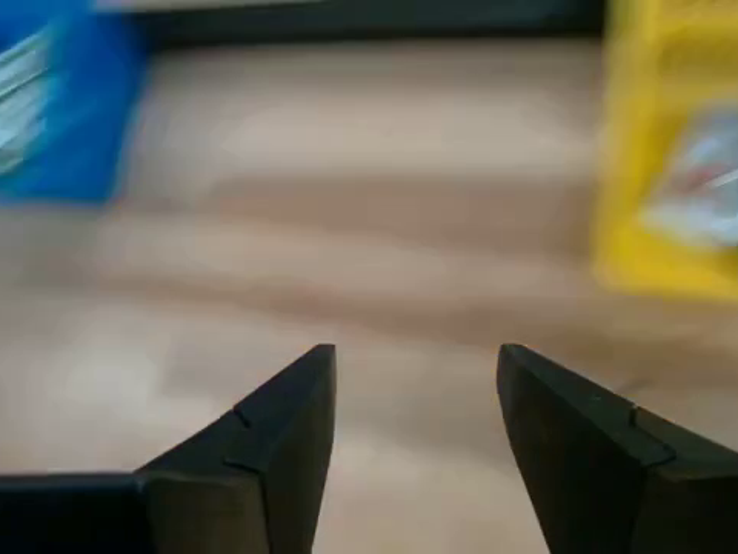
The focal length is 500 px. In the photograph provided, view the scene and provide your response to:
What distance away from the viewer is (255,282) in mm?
240

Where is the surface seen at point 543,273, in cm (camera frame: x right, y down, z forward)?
(7.2, -0.2, 20.3)

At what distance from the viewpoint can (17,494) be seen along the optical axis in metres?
0.035

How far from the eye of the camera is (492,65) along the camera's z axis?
0.224m

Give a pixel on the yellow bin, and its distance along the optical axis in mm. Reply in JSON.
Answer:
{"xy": [737, 170], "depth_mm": 184}

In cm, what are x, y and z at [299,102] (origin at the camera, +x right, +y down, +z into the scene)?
(-3.5, -8.8, 25.0)

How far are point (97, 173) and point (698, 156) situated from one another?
0.279 m

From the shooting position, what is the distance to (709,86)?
0.192 meters

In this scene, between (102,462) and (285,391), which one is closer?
(285,391)

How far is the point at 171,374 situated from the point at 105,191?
0.107 m

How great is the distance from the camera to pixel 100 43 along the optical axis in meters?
0.247

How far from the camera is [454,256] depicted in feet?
0.705

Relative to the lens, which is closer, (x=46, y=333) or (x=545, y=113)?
(x=545, y=113)

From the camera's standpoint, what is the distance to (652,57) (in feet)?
0.599

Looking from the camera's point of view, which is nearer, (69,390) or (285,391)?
(285,391)

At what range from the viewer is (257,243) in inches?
9.56

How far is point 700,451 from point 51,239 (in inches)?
12.36

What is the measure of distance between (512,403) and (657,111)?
0.162 m
